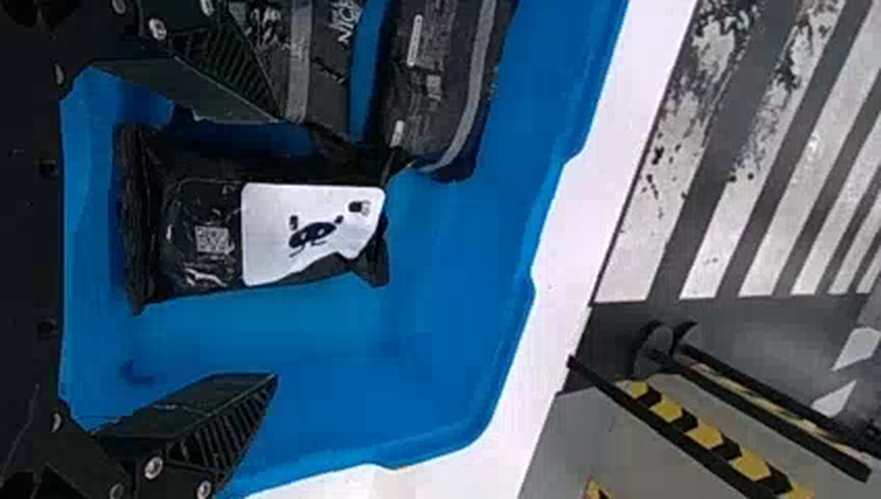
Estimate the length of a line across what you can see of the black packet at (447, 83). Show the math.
Physical size ≈ 6.4 cm
Endpoints: (379, 66), (490, 94)
Apparent size = √((490 - 379)² + (94 - 66)²) = 114 px
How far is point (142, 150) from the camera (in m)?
0.187
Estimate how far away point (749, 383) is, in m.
2.147
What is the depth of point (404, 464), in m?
0.273
